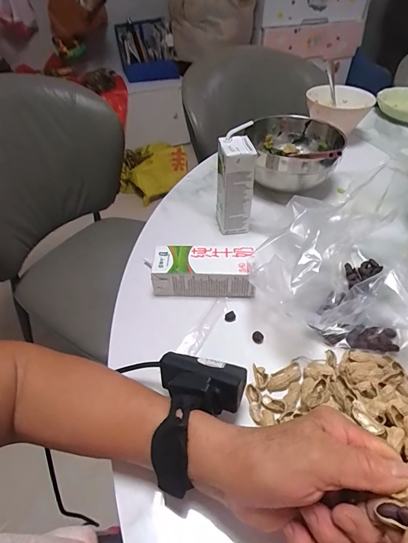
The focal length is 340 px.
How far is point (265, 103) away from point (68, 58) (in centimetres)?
186.6

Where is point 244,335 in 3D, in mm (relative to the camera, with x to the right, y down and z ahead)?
(44, 69, 371)

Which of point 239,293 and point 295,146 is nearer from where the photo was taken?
point 239,293

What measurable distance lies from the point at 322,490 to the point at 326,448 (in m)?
0.02

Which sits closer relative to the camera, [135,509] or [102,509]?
[135,509]

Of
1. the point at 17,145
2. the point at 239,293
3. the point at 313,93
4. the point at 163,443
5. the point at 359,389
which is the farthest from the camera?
the point at 17,145

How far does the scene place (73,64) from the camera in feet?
7.30

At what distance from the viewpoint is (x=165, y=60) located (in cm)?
225.8

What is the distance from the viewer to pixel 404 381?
321 millimetres

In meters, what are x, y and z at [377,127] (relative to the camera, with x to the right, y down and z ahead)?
(0.387, -0.321, 0.768)

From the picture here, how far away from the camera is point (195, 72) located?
36.62 inches

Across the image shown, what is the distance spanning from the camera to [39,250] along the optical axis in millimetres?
948

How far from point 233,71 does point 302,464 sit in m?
0.98

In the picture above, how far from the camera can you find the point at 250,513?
0.683 feet

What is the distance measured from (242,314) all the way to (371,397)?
0.485 feet

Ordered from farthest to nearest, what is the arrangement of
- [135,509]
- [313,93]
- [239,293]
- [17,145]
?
[17,145] > [313,93] > [239,293] > [135,509]

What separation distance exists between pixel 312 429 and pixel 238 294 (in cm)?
20.9

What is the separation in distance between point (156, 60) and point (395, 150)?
2.18m

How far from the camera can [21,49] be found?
6.435 feet

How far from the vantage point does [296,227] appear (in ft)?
1.34

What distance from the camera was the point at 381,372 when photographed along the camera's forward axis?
0.33m

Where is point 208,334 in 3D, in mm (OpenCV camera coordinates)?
(5, 68, 371)

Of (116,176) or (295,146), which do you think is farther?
(116,176)
